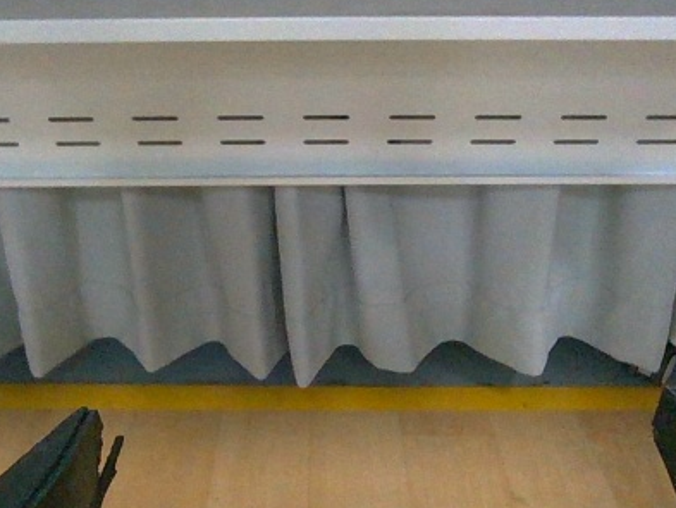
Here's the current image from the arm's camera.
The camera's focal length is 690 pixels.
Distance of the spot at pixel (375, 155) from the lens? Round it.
75 centimetres.
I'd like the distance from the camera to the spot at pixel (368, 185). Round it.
79 centimetres.
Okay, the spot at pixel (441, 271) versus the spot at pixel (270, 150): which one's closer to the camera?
The spot at pixel (270, 150) is the nearer one.
